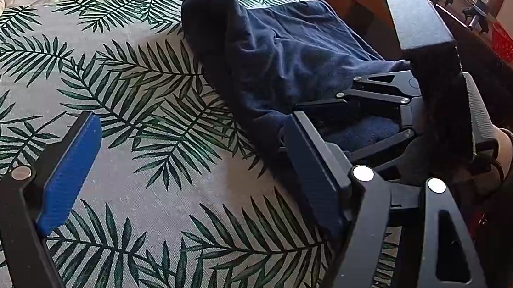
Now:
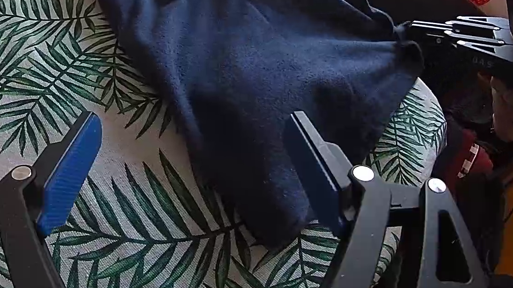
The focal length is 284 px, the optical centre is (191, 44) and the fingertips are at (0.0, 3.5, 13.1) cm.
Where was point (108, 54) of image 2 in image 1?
[228, 110]
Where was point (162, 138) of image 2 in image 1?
[275, 178]
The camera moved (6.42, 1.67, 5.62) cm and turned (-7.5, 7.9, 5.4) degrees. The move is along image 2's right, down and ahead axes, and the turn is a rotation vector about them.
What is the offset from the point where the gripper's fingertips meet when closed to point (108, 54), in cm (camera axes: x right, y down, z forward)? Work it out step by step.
Same point in image 1: (228, 110)
Lens distortion: small
With the camera's turn undone = (228, 110) rotated by (7.5, -7.9, -5.4) degrees = (192, 70)
Shift in x = 192 - 108 = 84 px
Pixels from centre = 192 - 191 = 1 px
Depth = (focal length · move right - pixels from centre · move ahead) / shift = (284 · 6.42 - 1 · 5.62) / 84 = (1823.28 - 5.62) / 84 = 1817.66 / 84 = 21.6 cm
Right of the camera ≈ -6.5 cm
Down from the camera ≈ 0.8 cm
Offset = (right, down, depth) - fingertips = (-6.5, 0.8, 21.6) - (0.0, 3.5, 13.1) = (-6.5, -2.7, 8.5) cm
Is that point where the fingertips would close? no
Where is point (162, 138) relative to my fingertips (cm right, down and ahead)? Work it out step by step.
Same point in image 1: (275, 178)
Lens distortion: too large to triangulate
Depth by eye ≈ 16.6 cm
Right of the camera ≈ -1.8 cm
Down from the camera ≈ 5.8 cm
Offset = (right, down, depth) - fingertips = (-1.8, 5.8, 16.6) - (0.0, 3.5, 13.1) = (-1.8, 2.3, 3.5) cm
Is that point where the fingertips would close? no
